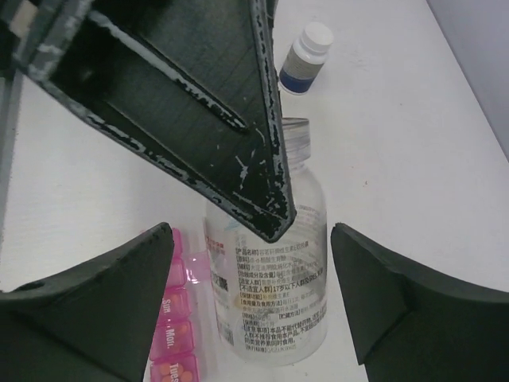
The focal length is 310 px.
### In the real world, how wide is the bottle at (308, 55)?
About 47mm.

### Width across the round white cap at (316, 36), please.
It's about 38mm across.

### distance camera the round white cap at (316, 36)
That's 381mm.

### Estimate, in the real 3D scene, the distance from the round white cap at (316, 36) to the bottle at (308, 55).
It's about 24mm.

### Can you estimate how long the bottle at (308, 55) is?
It measures roughly 95mm.

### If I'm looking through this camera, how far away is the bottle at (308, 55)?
The camera is 392mm from the bottle at (308, 55).

